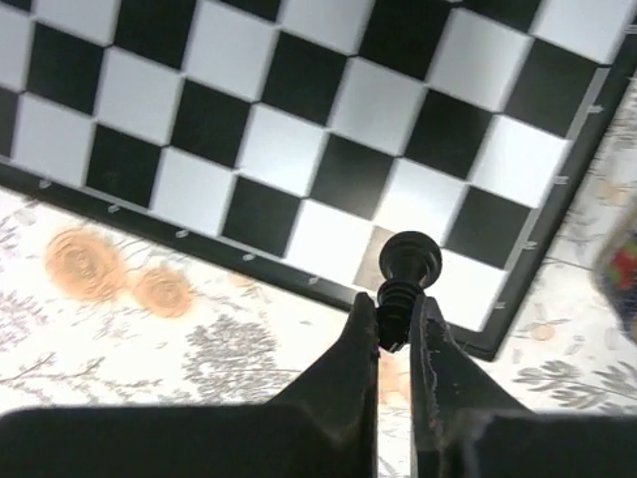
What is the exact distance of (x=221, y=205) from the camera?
25.7 centimetres

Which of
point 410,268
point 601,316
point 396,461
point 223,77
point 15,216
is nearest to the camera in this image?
point 396,461

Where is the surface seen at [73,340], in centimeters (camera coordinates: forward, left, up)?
(31.7, 12.6, -5.3)

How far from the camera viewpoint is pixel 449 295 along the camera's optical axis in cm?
25.4

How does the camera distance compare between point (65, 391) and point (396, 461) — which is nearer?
point (396, 461)

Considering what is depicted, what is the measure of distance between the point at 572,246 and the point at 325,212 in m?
0.116

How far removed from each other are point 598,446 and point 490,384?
55 millimetres

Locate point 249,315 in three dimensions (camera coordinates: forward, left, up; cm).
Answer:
(29.4, 3.3, -3.9)

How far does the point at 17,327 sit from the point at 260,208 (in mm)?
157

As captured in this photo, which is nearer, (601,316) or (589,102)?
(589,102)

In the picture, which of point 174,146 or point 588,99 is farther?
point 174,146

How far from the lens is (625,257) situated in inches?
9.06

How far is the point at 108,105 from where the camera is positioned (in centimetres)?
25.1

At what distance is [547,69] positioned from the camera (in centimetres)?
21.4

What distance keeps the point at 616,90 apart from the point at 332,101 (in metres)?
0.116

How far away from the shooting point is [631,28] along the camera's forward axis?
0.203 metres

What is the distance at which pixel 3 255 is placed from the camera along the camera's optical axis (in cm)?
30.6

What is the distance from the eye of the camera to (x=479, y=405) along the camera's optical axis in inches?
3.05

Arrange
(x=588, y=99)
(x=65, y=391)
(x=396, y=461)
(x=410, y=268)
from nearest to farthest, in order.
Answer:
(x=396, y=461) < (x=410, y=268) < (x=588, y=99) < (x=65, y=391)

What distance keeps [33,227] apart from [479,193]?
0.216 m

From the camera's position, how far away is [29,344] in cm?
32.2

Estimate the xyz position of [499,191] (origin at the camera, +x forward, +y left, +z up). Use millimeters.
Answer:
(233, -77, 20)

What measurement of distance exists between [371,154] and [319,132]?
2.4 centimetres
